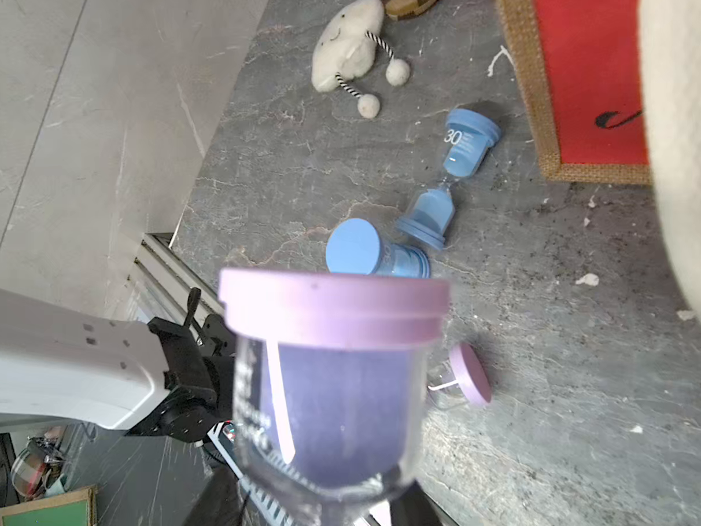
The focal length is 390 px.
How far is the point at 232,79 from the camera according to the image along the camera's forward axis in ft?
1.949

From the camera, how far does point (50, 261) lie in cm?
51.4

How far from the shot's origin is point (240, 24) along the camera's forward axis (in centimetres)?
56.8

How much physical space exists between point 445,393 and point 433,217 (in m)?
0.134

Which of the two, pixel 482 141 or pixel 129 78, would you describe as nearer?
pixel 482 141

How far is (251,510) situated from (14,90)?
1.782 ft

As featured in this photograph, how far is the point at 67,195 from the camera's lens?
500 millimetres

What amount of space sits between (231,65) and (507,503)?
0.609 metres

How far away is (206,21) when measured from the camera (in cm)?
53.6

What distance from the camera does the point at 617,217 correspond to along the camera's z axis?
283 millimetres

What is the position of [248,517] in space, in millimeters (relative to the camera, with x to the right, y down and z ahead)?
(-27, 61, 98)

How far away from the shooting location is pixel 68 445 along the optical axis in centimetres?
62.0

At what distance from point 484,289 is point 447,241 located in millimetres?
50

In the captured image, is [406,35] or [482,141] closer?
[482,141]

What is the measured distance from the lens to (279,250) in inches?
17.70

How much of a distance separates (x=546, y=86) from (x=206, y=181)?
465 mm

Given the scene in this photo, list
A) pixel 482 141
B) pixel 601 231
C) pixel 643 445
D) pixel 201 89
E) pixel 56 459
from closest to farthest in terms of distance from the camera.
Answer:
pixel 643 445, pixel 601 231, pixel 482 141, pixel 201 89, pixel 56 459

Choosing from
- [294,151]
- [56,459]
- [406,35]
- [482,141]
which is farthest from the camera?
[56,459]

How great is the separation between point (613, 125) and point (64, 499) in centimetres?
78.4

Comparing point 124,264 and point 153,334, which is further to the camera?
point 124,264

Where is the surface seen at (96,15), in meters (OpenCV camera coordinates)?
(-0.309, -0.279, 0.449)

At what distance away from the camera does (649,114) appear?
0.111m

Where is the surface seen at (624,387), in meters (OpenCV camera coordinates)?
(0.176, 0.076, 0.265)
